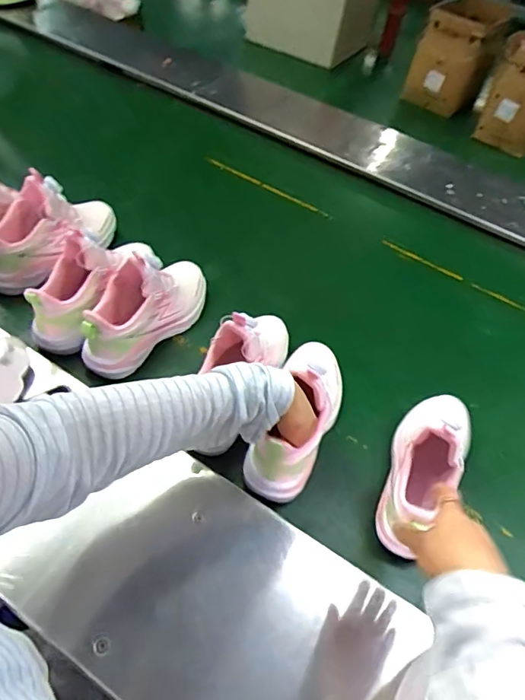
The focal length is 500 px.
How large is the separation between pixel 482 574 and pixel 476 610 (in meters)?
0.024

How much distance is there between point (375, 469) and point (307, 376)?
7.18 inches

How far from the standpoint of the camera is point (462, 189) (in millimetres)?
1105

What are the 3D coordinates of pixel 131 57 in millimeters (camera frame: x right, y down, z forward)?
(-344, -766, 1306)

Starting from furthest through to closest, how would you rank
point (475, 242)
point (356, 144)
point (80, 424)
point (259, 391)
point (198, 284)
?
point (356, 144)
point (475, 242)
point (198, 284)
point (259, 391)
point (80, 424)

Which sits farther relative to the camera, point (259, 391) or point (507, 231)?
point (507, 231)

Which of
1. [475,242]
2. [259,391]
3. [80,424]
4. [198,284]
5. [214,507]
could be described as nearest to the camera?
[80,424]

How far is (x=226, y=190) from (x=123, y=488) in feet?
2.849

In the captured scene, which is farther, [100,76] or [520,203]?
[100,76]

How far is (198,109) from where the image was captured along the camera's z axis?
4.264ft

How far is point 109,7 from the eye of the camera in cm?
207.4

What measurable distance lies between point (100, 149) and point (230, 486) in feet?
3.645

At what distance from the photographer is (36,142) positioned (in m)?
1.327

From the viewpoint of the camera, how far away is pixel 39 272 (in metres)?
0.770

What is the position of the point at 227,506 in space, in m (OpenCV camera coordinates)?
(-0.042, 0.191, 0.609)

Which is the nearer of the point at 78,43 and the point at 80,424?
the point at 80,424

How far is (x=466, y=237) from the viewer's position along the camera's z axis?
106.1 centimetres

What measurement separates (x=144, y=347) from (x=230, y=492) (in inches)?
9.44

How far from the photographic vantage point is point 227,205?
1.398 m

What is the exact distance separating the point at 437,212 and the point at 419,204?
0.139 ft

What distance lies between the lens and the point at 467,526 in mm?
416

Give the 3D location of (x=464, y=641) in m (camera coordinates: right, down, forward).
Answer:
(0.134, 0.194, 0.332)

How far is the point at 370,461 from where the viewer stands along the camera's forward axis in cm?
67.5
